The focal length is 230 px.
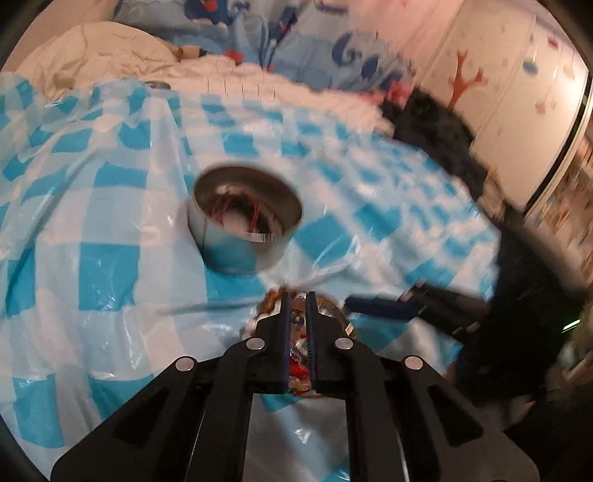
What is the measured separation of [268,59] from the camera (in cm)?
77.5

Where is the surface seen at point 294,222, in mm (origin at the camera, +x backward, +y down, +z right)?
(-208, -18, 0)

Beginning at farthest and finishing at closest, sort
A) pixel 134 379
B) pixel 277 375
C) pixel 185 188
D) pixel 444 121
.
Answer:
pixel 444 121, pixel 185 188, pixel 134 379, pixel 277 375

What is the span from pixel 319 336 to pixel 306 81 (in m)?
1.100

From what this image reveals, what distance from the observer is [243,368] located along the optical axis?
0.216 ft

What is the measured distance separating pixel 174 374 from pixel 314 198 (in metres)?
0.244

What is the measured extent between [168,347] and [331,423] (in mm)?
125

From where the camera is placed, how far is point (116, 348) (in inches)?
4.21

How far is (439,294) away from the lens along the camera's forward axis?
15.5 cm

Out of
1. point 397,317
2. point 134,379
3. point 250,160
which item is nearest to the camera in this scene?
point 134,379

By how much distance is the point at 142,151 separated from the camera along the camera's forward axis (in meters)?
0.226

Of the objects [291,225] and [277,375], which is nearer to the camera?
[277,375]

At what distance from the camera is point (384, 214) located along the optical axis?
0.290m

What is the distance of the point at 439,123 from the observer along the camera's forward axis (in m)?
0.772

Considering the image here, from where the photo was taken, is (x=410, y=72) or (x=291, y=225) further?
(x=410, y=72)

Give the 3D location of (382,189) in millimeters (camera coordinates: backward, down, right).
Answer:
(-350, -87, 145)

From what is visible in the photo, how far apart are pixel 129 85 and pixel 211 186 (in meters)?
0.320

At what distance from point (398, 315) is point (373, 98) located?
1.327 meters

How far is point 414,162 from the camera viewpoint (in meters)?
0.707

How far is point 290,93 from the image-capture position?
669 millimetres

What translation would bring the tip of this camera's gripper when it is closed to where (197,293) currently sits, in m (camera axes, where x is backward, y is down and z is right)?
(-0.022, 0.003, -0.070)

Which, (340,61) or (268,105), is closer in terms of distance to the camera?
(268,105)

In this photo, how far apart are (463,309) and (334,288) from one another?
12.3 centimetres

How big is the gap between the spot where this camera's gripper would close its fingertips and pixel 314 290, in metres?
0.081

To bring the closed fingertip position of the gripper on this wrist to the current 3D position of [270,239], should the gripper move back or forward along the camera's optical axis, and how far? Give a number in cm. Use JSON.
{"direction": "forward", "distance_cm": 3.8}

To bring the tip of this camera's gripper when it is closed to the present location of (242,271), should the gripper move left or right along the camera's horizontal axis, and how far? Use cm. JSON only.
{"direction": "left", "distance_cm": 4.4}

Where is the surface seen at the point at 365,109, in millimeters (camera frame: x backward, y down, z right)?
(-914, -623, 336)
